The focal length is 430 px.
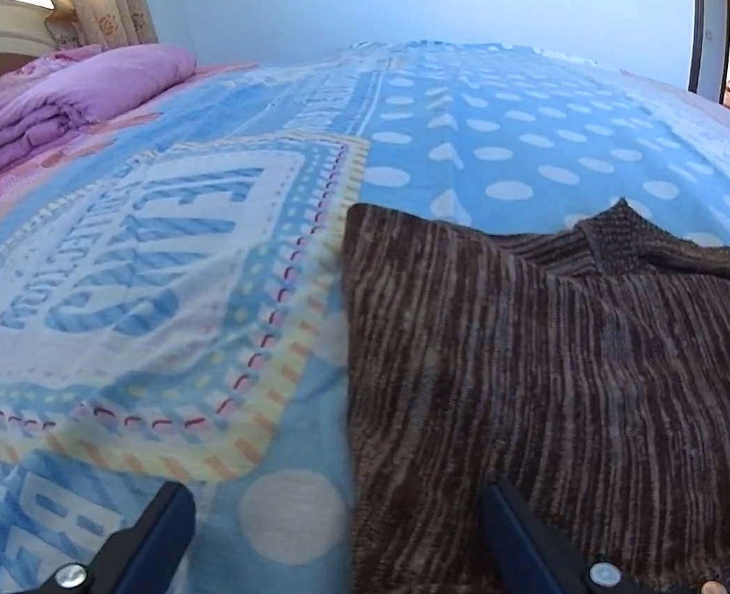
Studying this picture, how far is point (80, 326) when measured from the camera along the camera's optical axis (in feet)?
0.595

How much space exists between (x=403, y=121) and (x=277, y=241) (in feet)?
0.712

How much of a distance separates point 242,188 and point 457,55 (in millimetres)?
740

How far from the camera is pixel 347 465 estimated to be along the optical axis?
11.9cm

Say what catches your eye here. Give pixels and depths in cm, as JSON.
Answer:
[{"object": "blanket", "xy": [136, 317], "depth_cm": 18.0}]

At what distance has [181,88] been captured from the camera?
0.739m

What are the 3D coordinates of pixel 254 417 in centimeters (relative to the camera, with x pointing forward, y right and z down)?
(13.4, -3.6, 3.9)

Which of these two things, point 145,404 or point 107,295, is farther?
point 107,295

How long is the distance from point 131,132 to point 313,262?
45.5 cm

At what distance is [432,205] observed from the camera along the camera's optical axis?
243mm

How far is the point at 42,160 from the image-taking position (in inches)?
18.92

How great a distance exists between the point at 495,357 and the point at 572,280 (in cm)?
6.3

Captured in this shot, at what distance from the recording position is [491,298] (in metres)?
0.157

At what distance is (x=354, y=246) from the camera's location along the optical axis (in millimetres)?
183

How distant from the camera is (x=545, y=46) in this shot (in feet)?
5.393

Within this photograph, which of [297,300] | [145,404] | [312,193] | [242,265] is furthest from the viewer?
[312,193]

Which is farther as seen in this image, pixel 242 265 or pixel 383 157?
pixel 383 157

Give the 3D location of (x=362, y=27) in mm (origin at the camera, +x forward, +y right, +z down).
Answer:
(1721, 16, -1272)
